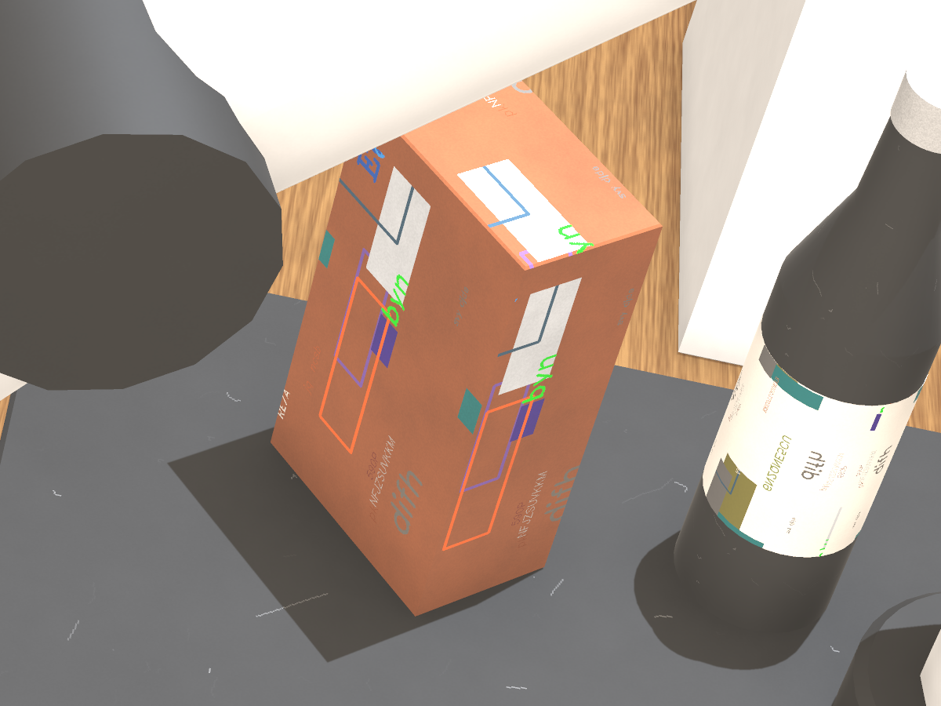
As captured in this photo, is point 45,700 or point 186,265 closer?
point 186,265

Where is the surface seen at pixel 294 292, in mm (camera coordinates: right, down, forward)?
(-137, -47, 2697)

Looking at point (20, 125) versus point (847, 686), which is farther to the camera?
point (847, 686)

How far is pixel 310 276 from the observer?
2.715 meters

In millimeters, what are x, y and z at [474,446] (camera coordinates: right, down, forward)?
(1, 31, 1160)

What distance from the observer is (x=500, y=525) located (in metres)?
1.206

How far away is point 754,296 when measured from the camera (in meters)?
2.700

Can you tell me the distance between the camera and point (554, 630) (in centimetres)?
122.5

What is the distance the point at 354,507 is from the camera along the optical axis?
1.226 meters

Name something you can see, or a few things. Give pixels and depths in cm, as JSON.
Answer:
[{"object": "bottle", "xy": [825, 387], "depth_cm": 116.9}]

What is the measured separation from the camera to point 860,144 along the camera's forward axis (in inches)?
102.17

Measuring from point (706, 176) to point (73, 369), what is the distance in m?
1.960

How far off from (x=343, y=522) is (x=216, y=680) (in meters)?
0.090

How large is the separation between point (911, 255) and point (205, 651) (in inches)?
10.75

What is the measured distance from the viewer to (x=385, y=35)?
2.737 feet

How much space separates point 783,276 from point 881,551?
163 mm

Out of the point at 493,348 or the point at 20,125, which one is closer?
the point at 20,125

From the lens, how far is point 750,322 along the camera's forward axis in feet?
8.916
